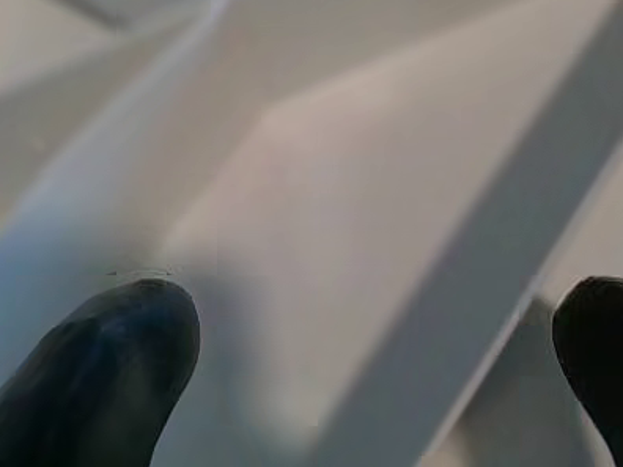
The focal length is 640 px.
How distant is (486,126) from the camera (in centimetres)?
13.2

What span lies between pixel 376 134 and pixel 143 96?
4.9 centimetres

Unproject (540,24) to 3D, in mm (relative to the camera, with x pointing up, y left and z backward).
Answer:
(45, -50, -138)

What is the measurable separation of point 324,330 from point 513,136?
5.5 cm

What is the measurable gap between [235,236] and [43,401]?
0.238 ft

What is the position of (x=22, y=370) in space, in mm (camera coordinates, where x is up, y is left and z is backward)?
(-16, 33, -72)

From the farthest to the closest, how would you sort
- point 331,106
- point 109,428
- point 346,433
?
point 331,106
point 346,433
point 109,428

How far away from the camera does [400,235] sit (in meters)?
0.13

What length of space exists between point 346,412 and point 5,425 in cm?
6.5

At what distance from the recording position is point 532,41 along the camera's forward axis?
0.450 ft

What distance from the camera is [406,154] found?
0.13m

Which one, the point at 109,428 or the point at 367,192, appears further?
the point at 367,192

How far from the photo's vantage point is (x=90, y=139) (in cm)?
11.3

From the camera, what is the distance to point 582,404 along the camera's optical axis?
0.317 feet

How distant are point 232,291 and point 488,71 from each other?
0.07m

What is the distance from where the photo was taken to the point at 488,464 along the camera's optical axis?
107mm

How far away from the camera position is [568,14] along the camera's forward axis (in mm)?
137

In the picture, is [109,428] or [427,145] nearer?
[109,428]

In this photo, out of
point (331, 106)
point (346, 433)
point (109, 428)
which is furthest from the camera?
point (331, 106)

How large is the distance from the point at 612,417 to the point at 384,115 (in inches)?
3.03

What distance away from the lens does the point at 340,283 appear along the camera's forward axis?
0.13m

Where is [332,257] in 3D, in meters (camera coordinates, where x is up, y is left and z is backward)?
(-0.005, -0.004, -0.130)
